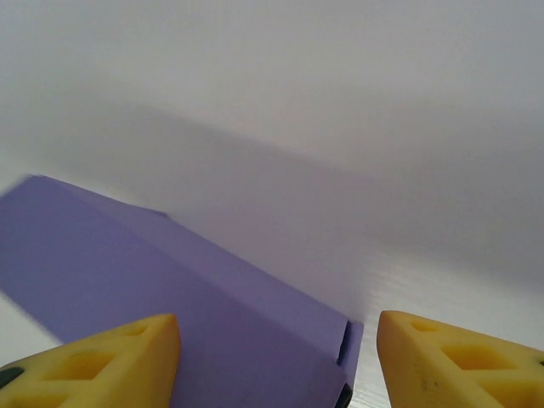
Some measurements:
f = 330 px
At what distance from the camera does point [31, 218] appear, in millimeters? About 130 mm from the camera.
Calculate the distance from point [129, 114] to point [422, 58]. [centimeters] About 20.8 cm apart.
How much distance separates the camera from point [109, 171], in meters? About 0.250 m.
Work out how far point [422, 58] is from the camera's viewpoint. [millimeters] Point [422, 58] sits about 198 mm away.
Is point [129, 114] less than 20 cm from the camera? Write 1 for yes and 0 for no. 0
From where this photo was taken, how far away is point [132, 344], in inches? Depth: 2.9 in.
